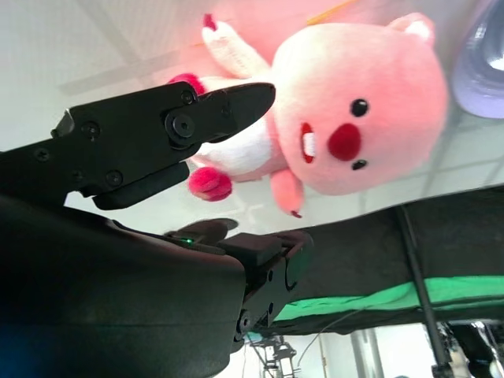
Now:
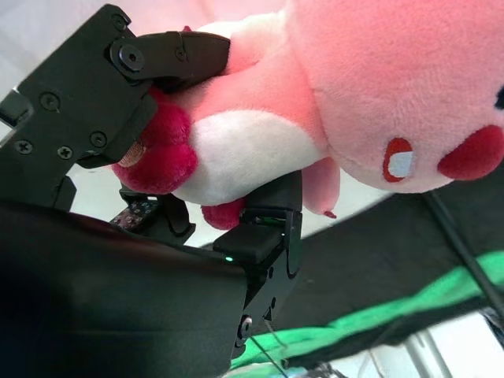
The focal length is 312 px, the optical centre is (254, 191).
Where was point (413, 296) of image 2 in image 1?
[366, 297]
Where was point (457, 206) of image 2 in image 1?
[423, 233]
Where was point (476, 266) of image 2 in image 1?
[422, 285]
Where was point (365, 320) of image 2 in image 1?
[323, 306]
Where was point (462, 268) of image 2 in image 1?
[411, 284]
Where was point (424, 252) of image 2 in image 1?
[385, 264]
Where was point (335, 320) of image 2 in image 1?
[298, 301]
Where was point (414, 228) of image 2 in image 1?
[383, 242]
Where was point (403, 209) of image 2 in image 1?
[379, 224]
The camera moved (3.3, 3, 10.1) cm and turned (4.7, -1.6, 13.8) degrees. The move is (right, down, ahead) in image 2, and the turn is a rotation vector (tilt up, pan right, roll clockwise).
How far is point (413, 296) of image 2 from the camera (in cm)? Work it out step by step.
Same point in image 1: (366, 297)
Lens distortion: small
Without the rotation = (366, 297) rotated by (-4.7, 1.6, -13.8) degrees = (405, 295)
Disparity in x = 405 - 413 = -8 px, too small to triangulate
Depth by eye ≈ 65.9 cm
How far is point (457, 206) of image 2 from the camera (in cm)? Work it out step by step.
Same point in image 1: (423, 233)
Lens distortion: small
Without the rotation = (423, 233) rotated by (-4.7, 1.6, -13.8) degrees = (444, 216)
Disparity in x = 444 - 457 = -13 px
Pixels from centre = 444 - 254 = 190 px
Depth = (focal length × move right - pixels from centre × move ahead) / disparity = (312 × 3.3 - 190 × 10.1) / (-13) = (1029.6 - 1919) / (-13) = -889.4 / (-13) = 68.4 cm
